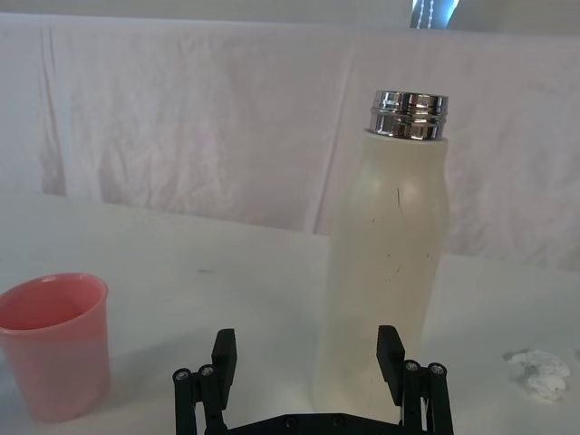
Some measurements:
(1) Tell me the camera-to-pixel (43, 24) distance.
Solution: 61 cm
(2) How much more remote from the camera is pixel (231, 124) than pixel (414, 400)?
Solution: 46 cm
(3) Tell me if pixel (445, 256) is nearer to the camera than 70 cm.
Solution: yep
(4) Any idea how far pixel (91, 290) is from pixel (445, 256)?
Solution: 46 cm
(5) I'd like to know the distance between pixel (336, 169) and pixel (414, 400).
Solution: 47 cm
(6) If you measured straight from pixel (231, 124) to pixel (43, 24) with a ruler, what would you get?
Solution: 38 cm
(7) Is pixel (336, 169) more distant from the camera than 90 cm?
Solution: nope
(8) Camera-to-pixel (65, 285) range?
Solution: 26 cm
